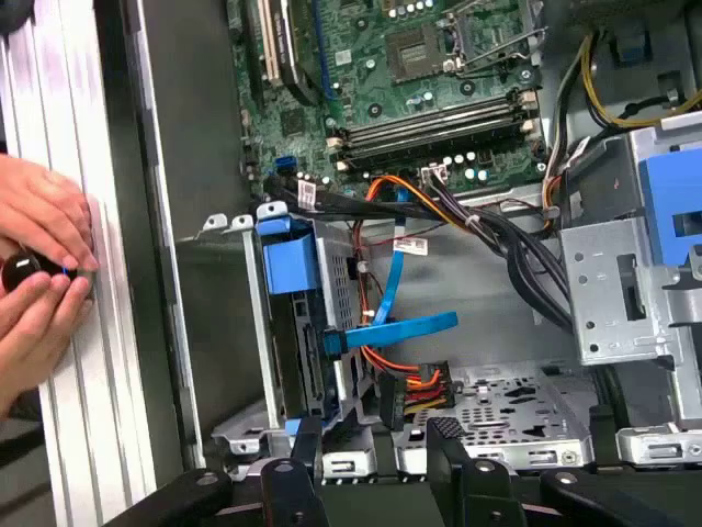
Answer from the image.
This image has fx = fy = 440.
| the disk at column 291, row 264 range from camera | 23.3 centimeters |
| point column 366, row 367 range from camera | 28.3 centimeters |
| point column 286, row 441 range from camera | 23.2 centimeters |
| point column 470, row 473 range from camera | 10.9 centimeters |
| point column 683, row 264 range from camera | 18.0 centimeters |
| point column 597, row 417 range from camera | 18.6 centimeters |
